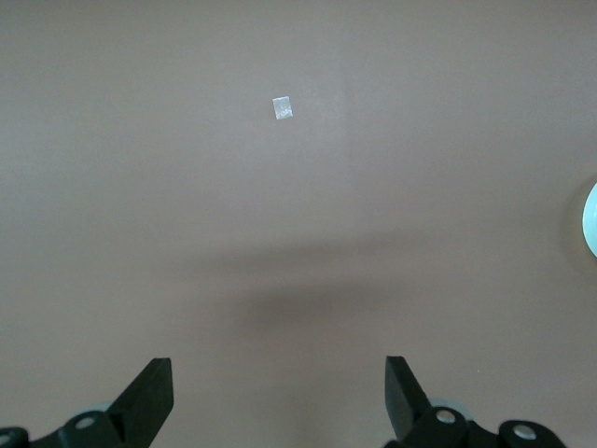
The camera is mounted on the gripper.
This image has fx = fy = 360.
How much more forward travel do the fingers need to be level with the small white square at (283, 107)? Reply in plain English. Approximately 378 millimetres.
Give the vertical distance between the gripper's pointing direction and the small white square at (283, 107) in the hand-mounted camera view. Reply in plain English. Moving 204 millimetres up aligns it.
